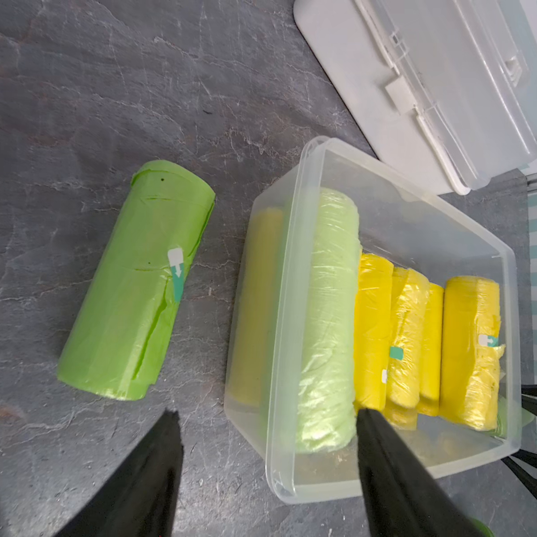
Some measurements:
<question>Would shifting the slim yellow roll at pixel 471,351 a little to the right in the picture bring it closer to the green roll at pixel 116,345 there? Format: JSON</question>
<answer>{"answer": "no"}</answer>
<question>If the slim yellow roll at pixel 471,351 and the green roll at pixel 116,345 were packed in a box in reverse order from how the photo shows them, which side would the slim yellow roll at pixel 471,351 be on, left or right? Format: JSON</question>
<answer>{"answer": "left"}</answer>
<question>Suppose the picture is rotated 270 degrees clockwise. Is the storage box at pixel 415,230 then in the top or bottom half? Format: JSON</question>
<answer>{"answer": "top"}</answer>
<question>If a ripple spread out evenly in all directions from the camera, which object would it pass first, the green roll at pixel 116,345 or the slim yellow roll at pixel 471,351? Format: JSON</question>
<answer>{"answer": "the green roll"}</answer>
